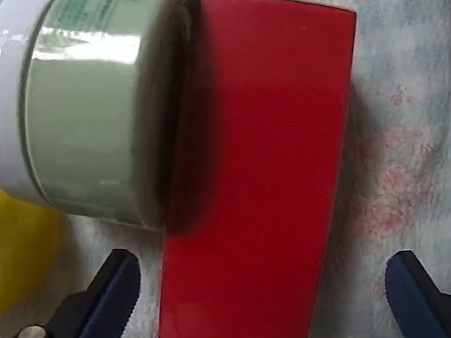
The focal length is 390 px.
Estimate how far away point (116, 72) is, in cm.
6.9
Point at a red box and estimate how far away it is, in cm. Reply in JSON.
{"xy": [267, 71], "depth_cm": 9.2}
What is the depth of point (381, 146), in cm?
13.0
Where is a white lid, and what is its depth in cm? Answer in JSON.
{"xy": [11, 31], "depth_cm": 6.9}
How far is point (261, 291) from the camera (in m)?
0.096
